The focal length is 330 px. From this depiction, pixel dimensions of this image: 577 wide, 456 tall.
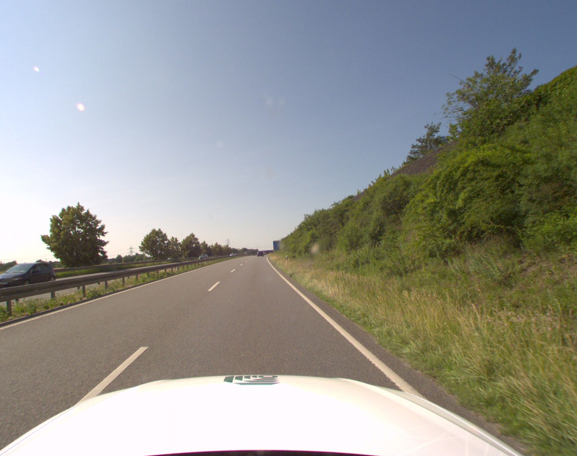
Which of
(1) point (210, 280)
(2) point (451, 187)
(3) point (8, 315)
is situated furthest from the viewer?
(1) point (210, 280)

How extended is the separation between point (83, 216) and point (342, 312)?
1584 inches

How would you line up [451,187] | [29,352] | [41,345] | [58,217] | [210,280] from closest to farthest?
[29,352]
[41,345]
[451,187]
[210,280]
[58,217]

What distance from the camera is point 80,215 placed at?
121 feet

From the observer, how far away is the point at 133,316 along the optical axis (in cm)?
745

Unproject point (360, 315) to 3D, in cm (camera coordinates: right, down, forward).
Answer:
(152, 192, 745)

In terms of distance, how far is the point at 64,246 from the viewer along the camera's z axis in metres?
36.1

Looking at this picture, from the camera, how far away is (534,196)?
949 centimetres

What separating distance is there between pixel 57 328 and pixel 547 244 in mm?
11553

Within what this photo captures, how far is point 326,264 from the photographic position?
2528cm

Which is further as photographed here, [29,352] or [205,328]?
[205,328]

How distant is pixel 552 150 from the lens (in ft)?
39.0

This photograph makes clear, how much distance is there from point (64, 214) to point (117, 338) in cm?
4008

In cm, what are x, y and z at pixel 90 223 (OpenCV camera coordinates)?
(-2482, -59, 3837)

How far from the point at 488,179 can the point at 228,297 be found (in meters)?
8.75

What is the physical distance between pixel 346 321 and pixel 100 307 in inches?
276

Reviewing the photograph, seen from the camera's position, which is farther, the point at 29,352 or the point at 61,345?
the point at 61,345

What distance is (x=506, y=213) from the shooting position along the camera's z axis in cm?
1002

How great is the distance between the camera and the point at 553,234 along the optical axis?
868 cm

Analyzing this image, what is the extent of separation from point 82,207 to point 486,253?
137 ft

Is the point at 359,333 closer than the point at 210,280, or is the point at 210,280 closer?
the point at 359,333

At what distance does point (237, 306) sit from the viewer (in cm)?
910

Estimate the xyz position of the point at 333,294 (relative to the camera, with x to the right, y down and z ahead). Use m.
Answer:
(1.32, 2.06, 10.40)
